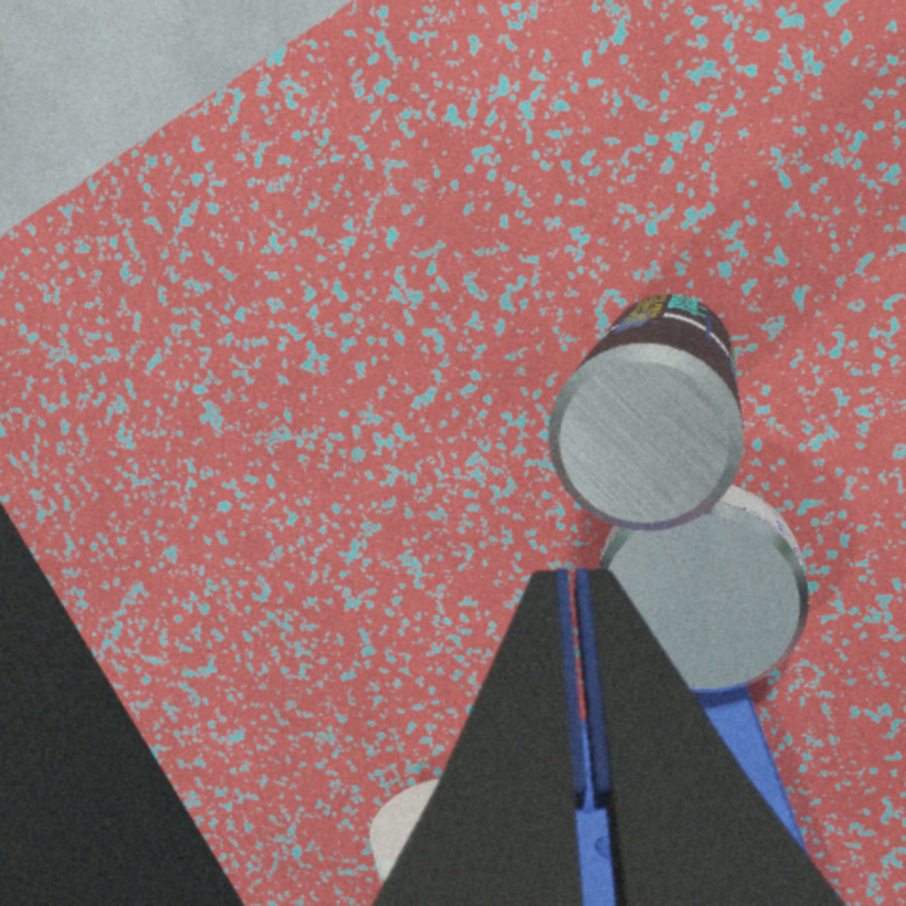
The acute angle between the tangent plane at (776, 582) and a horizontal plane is 0°.
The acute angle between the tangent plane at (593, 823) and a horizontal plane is 1°.
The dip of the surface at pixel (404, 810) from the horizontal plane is 90°.
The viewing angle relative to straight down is 23°.
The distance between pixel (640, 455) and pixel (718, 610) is 0.138 m.
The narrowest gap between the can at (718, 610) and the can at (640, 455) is 0.026 m.
